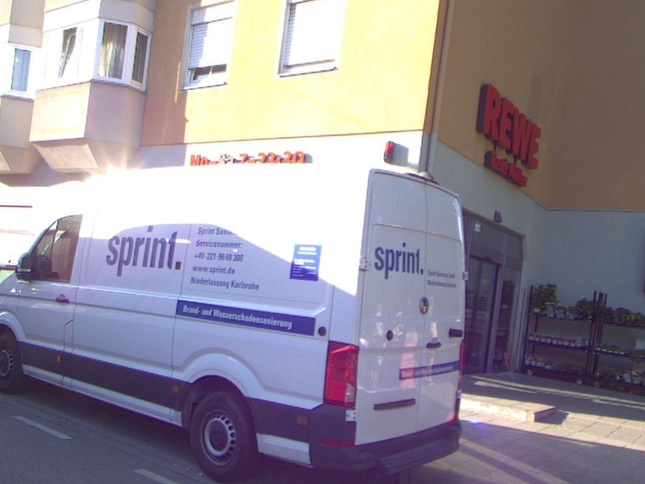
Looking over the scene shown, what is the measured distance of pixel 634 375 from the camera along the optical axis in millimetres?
13075

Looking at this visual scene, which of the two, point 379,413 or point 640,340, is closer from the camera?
point 379,413

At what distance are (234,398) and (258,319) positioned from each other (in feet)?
2.22

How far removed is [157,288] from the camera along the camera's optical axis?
5.76 meters

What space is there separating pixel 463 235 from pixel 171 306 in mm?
2634

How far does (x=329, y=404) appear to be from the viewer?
14.9 ft

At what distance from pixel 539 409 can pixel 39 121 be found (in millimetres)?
11733

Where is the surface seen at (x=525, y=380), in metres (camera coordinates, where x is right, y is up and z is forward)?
(4.11, -2.73, 13.35)

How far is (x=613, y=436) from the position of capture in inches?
322

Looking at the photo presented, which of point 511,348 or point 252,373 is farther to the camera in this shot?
point 511,348

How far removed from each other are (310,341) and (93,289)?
2754mm

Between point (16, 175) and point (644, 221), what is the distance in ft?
48.5

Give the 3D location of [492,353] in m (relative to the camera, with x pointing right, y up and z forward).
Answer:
(3.44, -2.20, 13.35)

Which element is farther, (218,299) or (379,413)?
(218,299)

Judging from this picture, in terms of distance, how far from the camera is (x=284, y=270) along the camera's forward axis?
4957mm

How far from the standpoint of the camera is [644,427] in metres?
8.88

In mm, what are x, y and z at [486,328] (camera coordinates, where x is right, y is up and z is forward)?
(3326, -1715, 13424)

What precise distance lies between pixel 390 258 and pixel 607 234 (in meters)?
11.3

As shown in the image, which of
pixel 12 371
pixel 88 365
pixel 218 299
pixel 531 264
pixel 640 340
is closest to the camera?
pixel 218 299

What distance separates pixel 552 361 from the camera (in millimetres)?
14811

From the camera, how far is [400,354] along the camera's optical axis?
490cm

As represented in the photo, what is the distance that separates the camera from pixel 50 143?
1407 centimetres

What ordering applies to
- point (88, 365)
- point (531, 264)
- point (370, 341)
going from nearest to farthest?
1. point (370, 341)
2. point (88, 365)
3. point (531, 264)
